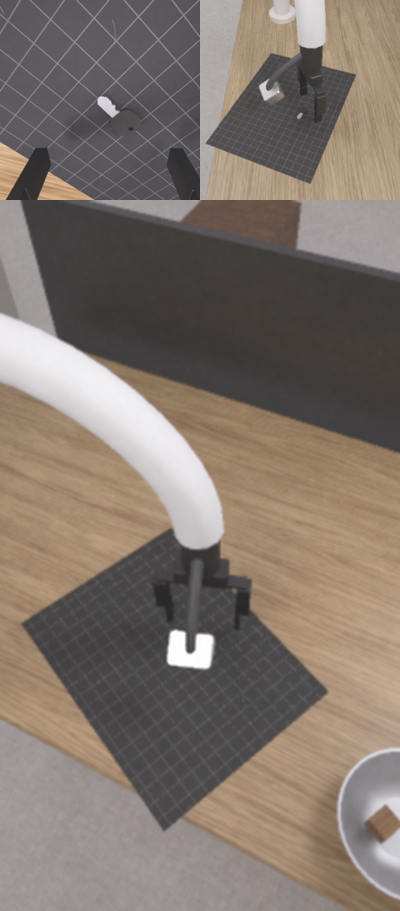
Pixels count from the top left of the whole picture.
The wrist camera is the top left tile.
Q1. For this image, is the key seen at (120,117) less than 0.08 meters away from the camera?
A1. No.

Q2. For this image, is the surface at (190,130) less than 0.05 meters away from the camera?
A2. No.

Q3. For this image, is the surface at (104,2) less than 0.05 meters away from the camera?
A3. No.

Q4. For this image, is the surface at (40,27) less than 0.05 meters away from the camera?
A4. No.

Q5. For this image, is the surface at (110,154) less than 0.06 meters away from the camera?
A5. No.

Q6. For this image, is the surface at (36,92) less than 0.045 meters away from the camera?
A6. No.

